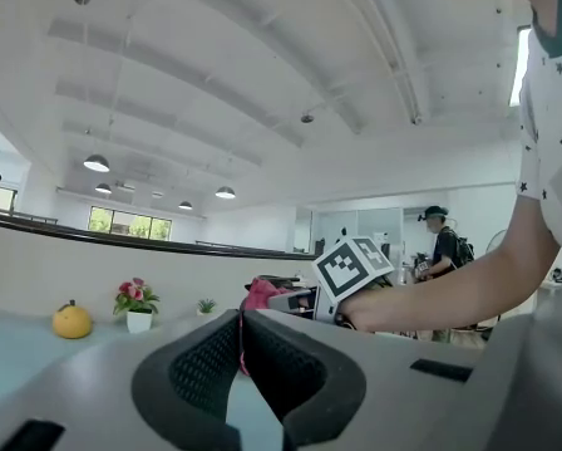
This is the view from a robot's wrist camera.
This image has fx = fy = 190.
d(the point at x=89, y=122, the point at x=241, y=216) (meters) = 4.72
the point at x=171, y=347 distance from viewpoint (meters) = 0.06
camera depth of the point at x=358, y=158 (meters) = 3.88
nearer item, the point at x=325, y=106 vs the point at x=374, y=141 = point at x=325, y=106
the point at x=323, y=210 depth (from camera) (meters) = 5.80
